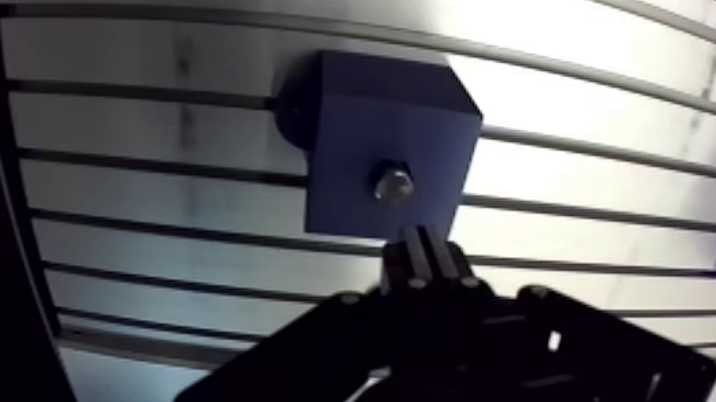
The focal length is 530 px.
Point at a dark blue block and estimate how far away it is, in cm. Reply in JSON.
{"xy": [351, 118], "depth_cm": 23.1}
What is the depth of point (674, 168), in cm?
32.8
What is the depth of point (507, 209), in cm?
34.4
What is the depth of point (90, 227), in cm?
34.9
